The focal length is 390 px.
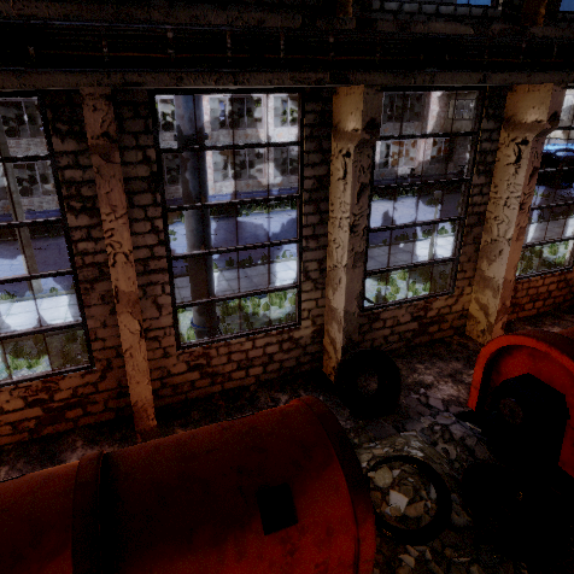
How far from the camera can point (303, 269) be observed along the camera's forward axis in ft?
28.3

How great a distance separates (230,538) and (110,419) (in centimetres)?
488

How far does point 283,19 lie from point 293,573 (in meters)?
7.29

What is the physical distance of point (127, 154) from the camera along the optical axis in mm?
6225

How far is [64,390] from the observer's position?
748cm

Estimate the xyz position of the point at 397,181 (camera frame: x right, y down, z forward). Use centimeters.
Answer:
(833, -823, 2984)

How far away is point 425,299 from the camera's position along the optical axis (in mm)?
10532

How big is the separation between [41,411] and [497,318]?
35.5ft

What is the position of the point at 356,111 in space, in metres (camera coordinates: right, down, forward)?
(1.22, -3.15, 6.74)

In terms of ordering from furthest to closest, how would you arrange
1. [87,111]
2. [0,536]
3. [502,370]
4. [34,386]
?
[502,370]
[34,386]
[87,111]
[0,536]

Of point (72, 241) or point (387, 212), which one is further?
point (387, 212)

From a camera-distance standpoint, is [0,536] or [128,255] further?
[128,255]

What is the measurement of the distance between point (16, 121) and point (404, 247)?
101 feet

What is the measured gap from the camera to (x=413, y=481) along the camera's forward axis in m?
6.52

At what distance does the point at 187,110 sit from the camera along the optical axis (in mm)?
7205

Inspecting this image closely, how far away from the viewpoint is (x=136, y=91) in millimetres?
5889

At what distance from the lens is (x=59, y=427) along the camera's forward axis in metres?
7.76

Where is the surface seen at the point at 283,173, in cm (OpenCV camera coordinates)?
(-38, -1056, 3459)

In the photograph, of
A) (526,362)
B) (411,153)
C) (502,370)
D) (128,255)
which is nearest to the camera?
(128,255)

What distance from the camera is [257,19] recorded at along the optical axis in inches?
210

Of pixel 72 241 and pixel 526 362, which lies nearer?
pixel 72 241

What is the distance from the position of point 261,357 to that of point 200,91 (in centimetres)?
580

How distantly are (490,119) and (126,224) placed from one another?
841 centimetres
